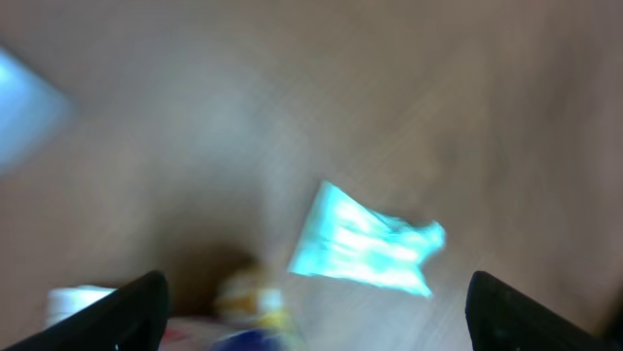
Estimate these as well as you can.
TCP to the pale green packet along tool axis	15 centimetres
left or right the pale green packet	right
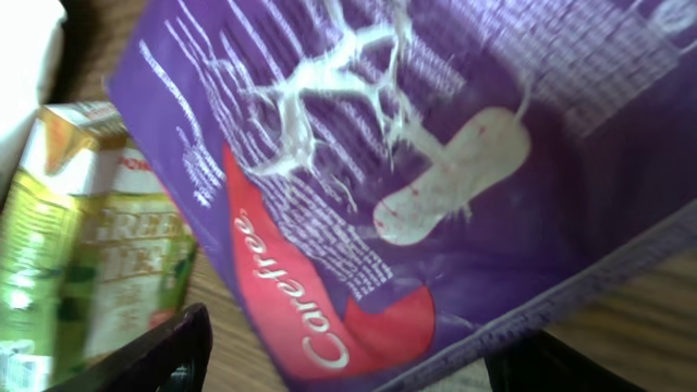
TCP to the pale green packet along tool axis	4 centimetres
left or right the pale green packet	left
